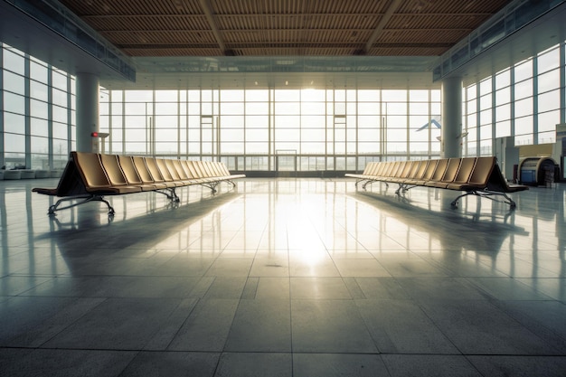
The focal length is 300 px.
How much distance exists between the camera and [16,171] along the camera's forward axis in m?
16.8

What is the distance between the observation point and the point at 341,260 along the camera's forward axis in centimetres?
250

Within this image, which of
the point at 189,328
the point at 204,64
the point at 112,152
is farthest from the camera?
the point at 112,152

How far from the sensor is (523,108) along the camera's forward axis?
1753 cm

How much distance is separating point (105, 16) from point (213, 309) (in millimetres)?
13778

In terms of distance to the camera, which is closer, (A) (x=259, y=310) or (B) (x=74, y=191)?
(A) (x=259, y=310)

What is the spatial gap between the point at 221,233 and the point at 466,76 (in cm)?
1619

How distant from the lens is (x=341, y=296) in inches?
71.1

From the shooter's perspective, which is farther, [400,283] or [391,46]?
[391,46]

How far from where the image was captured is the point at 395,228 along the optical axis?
388cm

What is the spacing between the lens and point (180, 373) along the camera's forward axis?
1116 mm

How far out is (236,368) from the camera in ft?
3.75

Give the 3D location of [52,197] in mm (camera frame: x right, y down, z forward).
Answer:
(-5908, 232, 7598)

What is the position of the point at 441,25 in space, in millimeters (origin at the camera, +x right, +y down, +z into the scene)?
(6540, -6707, 12195)

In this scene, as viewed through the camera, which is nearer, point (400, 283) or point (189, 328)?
point (189, 328)

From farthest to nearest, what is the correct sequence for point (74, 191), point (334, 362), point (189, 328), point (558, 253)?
point (74, 191)
point (558, 253)
point (189, 328)
point (334, 362)

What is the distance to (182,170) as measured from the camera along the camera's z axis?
347 inches

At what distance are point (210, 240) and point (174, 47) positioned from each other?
13998mm

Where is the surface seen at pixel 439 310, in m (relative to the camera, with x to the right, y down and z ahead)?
(0.86, 0.67, 1.62)

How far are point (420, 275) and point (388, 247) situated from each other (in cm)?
79

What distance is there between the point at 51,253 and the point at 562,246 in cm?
487

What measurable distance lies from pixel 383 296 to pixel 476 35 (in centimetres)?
1490

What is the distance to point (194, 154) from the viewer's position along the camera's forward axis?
22.4 meters
